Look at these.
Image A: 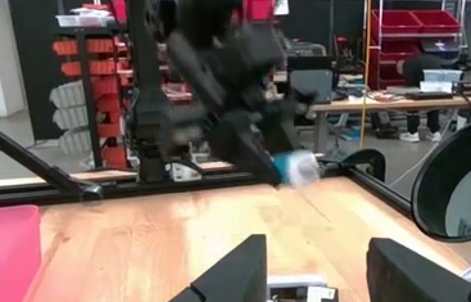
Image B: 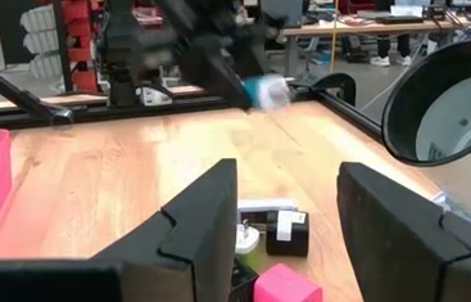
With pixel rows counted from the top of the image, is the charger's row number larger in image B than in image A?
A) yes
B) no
B)
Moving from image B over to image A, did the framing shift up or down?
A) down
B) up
B)
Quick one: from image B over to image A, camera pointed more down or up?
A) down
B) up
B)
